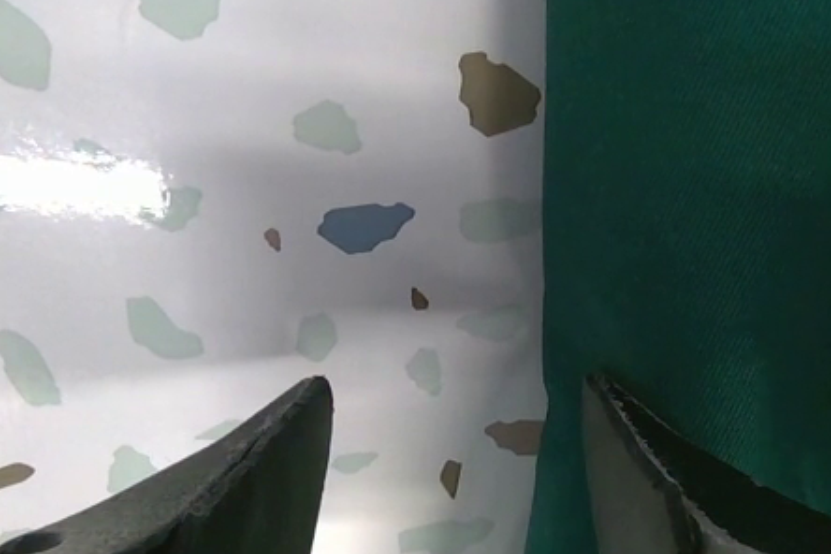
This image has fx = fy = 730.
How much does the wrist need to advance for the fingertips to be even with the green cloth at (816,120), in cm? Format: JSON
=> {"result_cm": 1.7}
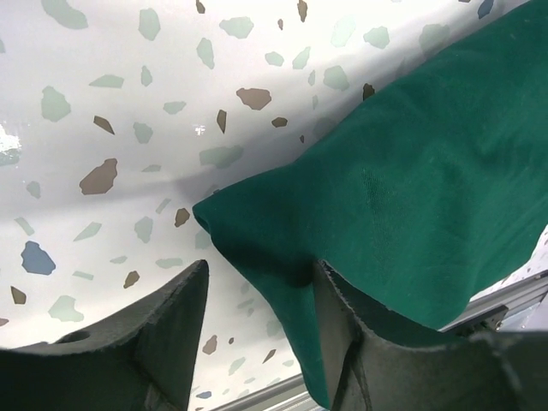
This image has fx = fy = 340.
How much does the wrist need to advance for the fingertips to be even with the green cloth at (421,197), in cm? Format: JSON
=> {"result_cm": 4.3}
